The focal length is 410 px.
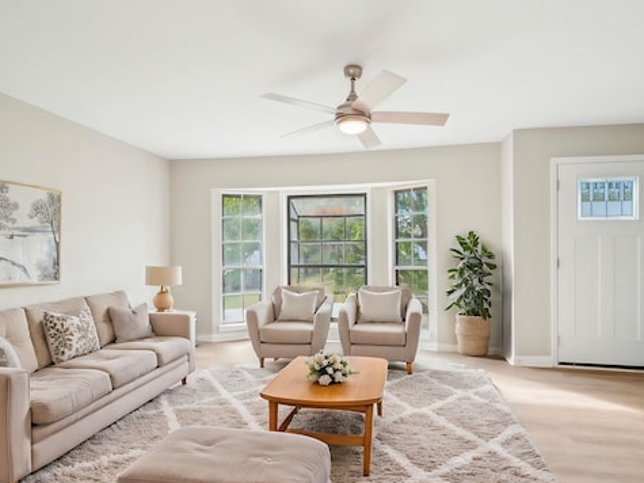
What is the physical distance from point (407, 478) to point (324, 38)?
104 inches

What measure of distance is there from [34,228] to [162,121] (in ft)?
4.98

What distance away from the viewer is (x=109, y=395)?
2.95m

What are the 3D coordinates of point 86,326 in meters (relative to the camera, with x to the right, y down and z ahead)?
(-1.96, 0.72, 3.56)

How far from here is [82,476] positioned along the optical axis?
2389 mm

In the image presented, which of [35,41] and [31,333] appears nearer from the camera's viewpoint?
[35,41]

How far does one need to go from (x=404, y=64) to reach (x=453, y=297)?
3.13 meters

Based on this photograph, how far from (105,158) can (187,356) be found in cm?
243

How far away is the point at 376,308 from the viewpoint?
4666 mm

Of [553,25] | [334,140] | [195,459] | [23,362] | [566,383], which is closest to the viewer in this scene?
[195,459]

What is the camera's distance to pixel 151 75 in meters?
3.22

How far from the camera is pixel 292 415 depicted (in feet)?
9.21

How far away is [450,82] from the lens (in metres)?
3.25

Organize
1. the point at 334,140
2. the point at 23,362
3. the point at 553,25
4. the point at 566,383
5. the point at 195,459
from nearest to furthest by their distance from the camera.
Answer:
the point at 195,459, the point at 553,25, the point at 23,362, the point at 566,383, the point at 334,140

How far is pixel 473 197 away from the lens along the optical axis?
507cm

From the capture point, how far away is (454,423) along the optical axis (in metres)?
2.91

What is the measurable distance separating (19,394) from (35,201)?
2.17 m

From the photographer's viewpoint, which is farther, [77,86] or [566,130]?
[566,130]

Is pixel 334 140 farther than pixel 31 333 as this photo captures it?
Yes

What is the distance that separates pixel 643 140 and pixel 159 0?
469 cm

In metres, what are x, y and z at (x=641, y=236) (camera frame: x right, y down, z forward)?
(3.38, -0.05, 4.11)

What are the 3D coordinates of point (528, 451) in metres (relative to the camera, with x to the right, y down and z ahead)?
(1.32, 1.34, 2.48)

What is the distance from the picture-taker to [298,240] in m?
6.12
